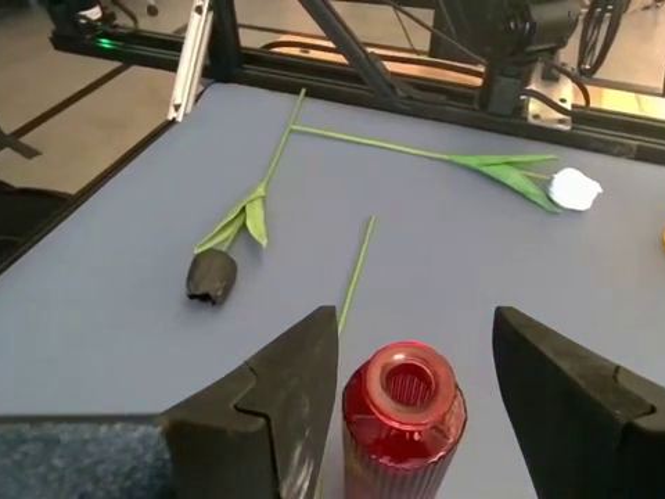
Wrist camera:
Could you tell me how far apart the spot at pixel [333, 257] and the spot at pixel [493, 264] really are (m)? 0.14 m
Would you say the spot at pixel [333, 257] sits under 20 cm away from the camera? nope
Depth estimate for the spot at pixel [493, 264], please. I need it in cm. 38 cm
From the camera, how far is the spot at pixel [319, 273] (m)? 0.37 m
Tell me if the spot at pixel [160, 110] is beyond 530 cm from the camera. nope
